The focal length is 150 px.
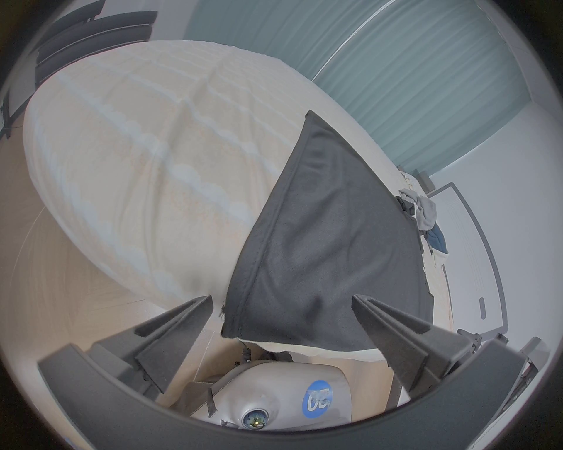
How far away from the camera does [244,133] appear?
0.166 metres

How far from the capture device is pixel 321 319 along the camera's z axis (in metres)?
0.122

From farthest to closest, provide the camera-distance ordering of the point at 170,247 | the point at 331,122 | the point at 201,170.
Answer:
the point at 331,122 > the point at 201,170 > the point at 170,247

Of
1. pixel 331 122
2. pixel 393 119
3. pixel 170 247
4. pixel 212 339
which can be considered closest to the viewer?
pixel 170 247

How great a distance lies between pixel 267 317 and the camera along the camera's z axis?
0.341 feet

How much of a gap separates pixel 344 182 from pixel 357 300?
20.5cm

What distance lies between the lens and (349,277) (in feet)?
0.528

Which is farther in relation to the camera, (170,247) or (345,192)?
(345,192)

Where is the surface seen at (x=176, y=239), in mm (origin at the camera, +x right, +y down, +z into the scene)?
(-69, 9, 88)

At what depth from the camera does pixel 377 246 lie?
0.226 m

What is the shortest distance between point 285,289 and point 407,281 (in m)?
0.338

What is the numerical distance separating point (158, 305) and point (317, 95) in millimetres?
908

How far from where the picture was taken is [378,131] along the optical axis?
1222mm

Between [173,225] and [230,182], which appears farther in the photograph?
[230,182]

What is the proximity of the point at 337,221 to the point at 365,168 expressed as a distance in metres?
0.280

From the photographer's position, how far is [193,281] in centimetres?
8.8

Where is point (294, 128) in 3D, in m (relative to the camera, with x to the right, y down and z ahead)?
(0.026, -0.176, 0.248)

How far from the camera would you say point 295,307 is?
4.49 inches

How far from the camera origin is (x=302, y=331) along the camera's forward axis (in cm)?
11.4

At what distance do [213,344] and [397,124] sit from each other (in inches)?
82.09

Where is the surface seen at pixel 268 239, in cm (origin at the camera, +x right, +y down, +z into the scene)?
(-1.0, 1.1, 12.1)

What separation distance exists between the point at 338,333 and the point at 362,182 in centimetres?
29.1
